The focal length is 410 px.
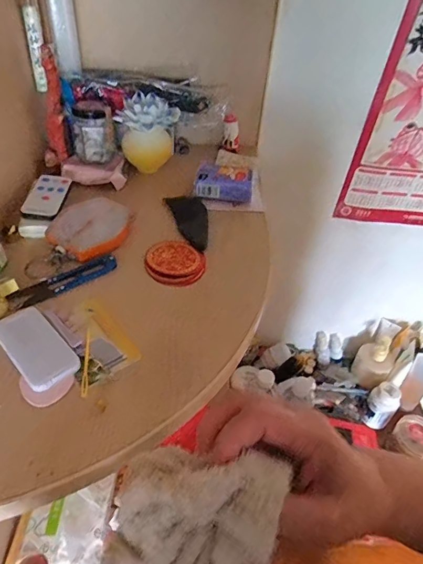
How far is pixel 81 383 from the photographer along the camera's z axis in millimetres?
317

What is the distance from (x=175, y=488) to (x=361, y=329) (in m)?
0.81

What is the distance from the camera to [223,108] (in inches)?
22.28

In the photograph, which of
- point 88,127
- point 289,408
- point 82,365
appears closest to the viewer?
point 289,408

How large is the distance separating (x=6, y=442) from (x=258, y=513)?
0.18m

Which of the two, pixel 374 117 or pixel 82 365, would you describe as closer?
pixel 82 365

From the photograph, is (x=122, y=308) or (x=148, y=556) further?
(x=122, y=308)

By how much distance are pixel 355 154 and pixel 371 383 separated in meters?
0.50

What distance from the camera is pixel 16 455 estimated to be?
0.28m

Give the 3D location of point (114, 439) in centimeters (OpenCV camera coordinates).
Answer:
(-6.9, 11.2, 29.1)

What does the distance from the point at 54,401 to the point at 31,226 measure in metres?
0.21

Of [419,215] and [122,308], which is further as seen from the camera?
[419,215]

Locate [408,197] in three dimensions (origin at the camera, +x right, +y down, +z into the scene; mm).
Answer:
(337, -145, 702)

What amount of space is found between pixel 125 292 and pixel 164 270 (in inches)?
1.93

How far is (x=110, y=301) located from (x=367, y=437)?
65.2 centimetres

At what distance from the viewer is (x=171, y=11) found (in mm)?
692

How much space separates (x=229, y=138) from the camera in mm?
622

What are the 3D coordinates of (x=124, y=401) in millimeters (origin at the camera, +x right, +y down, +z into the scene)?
(-66, 91, 311)

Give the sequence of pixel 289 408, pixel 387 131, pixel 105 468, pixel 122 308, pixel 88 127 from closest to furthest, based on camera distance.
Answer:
pixel 289 408 → pixel 105 468 → pixel 122 308 → pixel 88 127 → pixel 387 131

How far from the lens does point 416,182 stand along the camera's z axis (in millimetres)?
684

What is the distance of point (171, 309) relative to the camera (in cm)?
38.3

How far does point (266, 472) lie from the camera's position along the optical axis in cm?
21.8

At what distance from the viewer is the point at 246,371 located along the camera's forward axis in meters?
0.93
